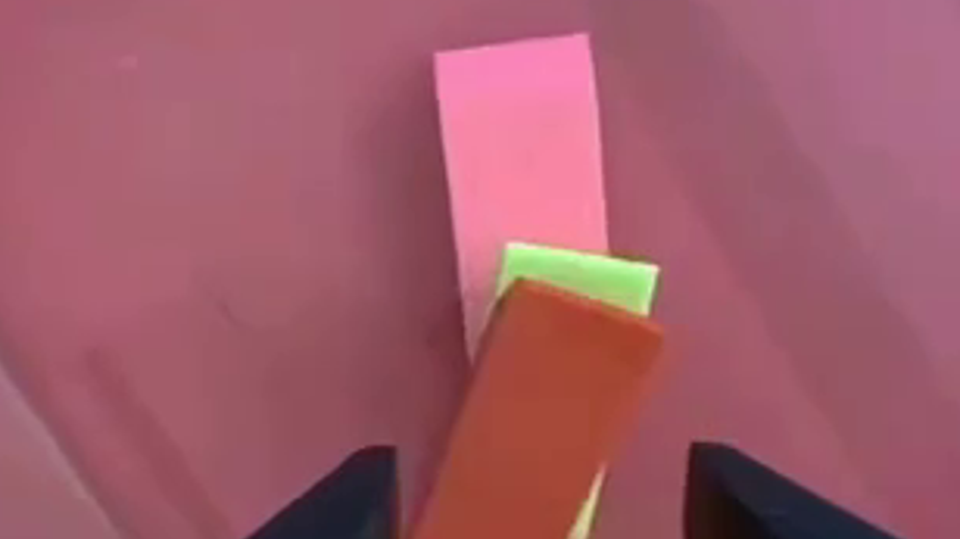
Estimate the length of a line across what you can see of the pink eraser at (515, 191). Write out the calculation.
True span ≈ 2.1 cm
Edge pixels: (452, 199), (601, 182)
Apparent span = √((601 − 452)² + (199 − 182)²) = 150 px
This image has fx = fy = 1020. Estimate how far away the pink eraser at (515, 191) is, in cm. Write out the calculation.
Depth = focal length × true span / apparent span = 1020 × 2.1 / 150 = 14.3 cm
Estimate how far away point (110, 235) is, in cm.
14.9
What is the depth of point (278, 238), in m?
0.15
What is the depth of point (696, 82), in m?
0.14
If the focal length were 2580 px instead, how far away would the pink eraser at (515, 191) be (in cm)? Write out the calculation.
Depth = focal length × true span / apparent span = 2580 × 2.1 / 150 = 36.1 cm
